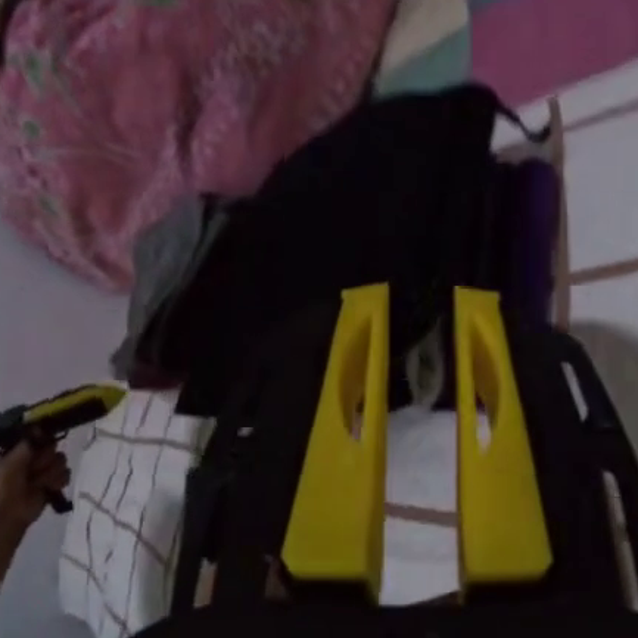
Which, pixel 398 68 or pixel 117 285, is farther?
pixel 117 285

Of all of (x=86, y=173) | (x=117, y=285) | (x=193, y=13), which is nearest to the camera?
(x=193, y=13)

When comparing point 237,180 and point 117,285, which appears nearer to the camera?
point 237,180

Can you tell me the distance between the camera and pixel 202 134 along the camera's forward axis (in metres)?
0.815

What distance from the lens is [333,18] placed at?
905mm

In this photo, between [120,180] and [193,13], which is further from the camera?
[120,180]

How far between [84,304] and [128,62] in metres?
1.242

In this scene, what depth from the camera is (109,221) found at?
46.67 inches

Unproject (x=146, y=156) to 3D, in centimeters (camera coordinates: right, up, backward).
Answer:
(-40.6, 36.4, -88.9)

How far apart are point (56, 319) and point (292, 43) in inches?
55.92

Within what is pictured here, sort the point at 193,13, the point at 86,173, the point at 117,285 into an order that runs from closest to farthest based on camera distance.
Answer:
the point at 193,13, the point at 86,173, the point at 117,285

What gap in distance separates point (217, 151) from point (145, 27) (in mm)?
301

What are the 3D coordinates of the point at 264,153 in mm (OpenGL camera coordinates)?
(-122, 337, -829)

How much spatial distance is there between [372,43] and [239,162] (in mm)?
503

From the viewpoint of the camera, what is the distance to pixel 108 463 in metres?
1.395

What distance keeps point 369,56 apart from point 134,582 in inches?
58.17

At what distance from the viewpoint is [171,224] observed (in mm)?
891

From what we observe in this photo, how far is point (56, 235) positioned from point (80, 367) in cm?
57.8

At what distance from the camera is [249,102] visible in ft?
2.596

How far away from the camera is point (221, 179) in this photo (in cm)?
84.5

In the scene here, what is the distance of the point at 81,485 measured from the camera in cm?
152.0

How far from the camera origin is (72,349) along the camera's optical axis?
1.640 metres

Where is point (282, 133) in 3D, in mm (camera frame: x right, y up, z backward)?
(-90, 387, -836)
